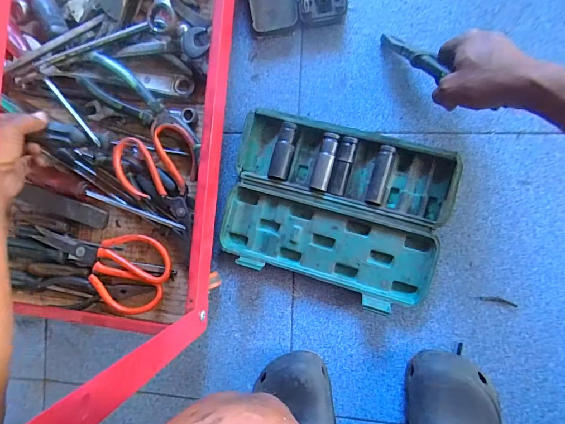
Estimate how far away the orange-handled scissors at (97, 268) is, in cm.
45.7
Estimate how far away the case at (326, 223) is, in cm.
48.1
